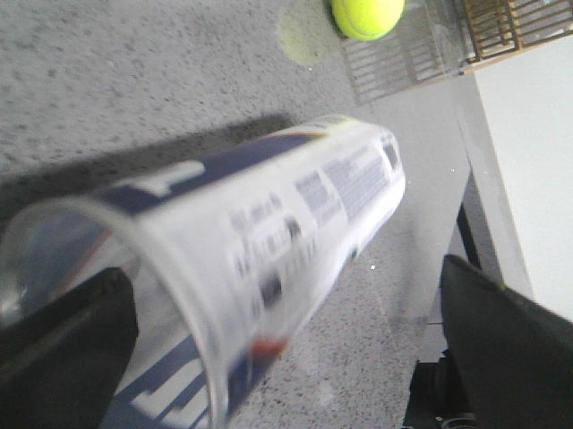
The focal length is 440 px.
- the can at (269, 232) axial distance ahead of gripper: 2cm
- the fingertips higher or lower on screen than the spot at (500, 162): lower
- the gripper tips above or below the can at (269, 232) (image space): below
